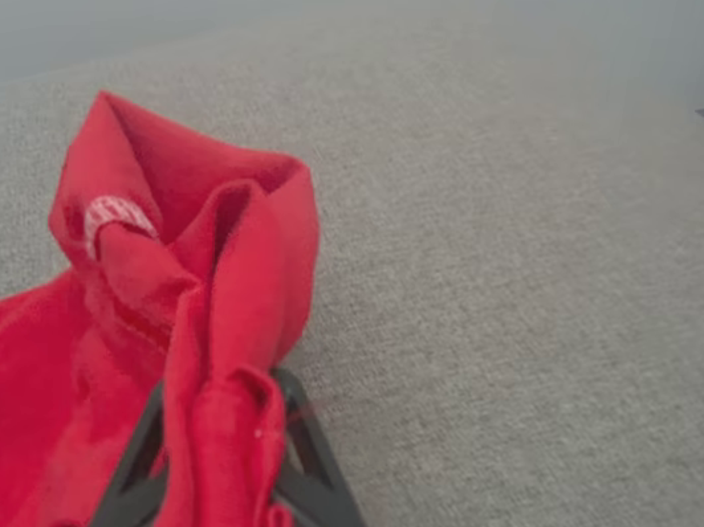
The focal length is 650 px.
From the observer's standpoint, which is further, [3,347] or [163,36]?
[163,36]

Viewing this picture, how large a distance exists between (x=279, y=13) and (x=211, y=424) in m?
0.63

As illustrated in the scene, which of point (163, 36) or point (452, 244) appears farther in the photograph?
point (163, 36)

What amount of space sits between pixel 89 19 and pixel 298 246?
57.7cm

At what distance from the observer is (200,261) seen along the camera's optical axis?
0.389ft

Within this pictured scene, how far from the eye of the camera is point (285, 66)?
0.32 metres

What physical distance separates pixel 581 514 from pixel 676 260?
0.317 feet

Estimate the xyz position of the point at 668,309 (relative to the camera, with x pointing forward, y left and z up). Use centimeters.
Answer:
(19.8, -8.5, -1.3)

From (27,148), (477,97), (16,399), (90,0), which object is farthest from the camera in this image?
(90,0)

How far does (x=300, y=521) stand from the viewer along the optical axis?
71 millimetres

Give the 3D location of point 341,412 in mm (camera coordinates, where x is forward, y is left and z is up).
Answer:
(164, 3, -37)

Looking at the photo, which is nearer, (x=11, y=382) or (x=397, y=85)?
(x=11, y=382)

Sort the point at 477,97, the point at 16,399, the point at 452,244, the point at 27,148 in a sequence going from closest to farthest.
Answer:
the point at 16,399, the point at 452,244, the point at 27,148, the point at 477,97

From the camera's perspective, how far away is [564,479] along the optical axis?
0.15 metres

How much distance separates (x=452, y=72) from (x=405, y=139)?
2.59 inches

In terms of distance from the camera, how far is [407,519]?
0.14 metres

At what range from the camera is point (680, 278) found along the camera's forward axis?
0.682ft

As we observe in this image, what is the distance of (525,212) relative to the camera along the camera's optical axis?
23.1 cm

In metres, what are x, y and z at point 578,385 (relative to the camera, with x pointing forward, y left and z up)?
(0.175, -0.056, -0.031)

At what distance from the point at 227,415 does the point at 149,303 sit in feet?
0.10

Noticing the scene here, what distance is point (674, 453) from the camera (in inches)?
6.37

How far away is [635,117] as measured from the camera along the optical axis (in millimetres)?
284

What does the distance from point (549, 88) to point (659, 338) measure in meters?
0.15
